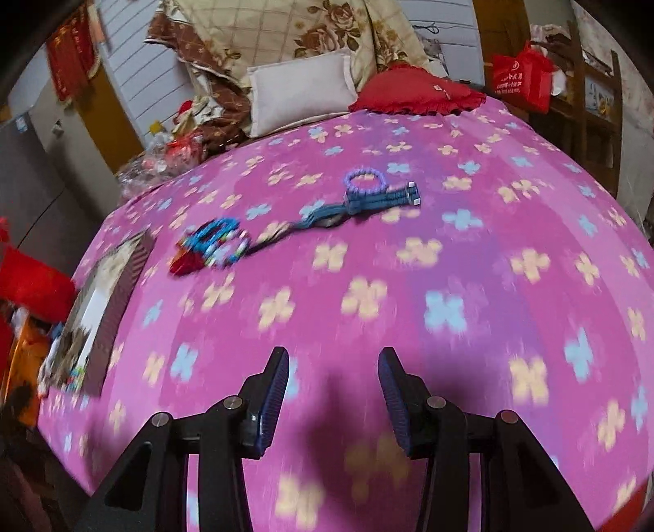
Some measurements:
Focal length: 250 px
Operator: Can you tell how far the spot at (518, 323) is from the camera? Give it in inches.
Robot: About 6.4 inches
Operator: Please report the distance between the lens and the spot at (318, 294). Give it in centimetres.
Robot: About 23.5 centimetres
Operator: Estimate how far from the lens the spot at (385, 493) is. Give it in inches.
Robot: About 4.8 inches
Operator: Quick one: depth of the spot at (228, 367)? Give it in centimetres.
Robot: About 20.9 centimetres
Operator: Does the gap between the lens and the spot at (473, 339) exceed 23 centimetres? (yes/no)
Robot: No
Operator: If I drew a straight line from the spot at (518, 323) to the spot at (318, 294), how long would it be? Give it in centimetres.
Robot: About 18.2 centimetres
